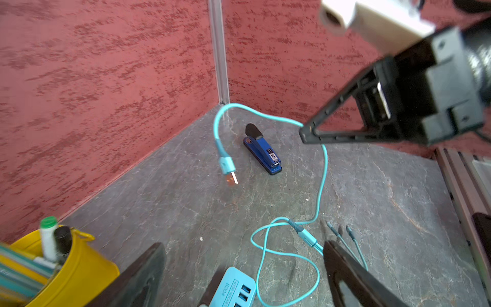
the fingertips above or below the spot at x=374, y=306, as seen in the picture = above
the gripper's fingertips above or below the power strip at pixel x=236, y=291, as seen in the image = above
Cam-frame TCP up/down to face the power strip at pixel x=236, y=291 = down
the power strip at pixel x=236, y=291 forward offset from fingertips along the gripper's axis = 7.1 centimeters
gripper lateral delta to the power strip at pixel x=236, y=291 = left by 1.1 centimeters
